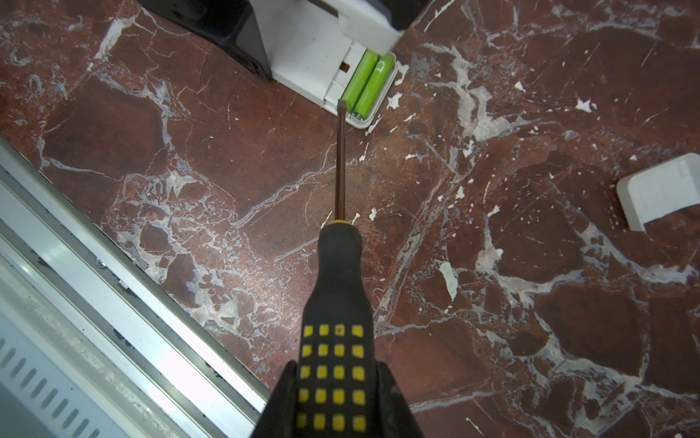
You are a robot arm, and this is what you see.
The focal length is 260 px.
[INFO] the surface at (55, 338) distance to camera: 19cm
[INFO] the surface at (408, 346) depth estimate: 20cm
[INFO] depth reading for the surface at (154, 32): 20cm
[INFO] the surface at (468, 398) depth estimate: 20cm
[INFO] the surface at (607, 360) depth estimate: 21cm
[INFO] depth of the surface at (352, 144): 20cm
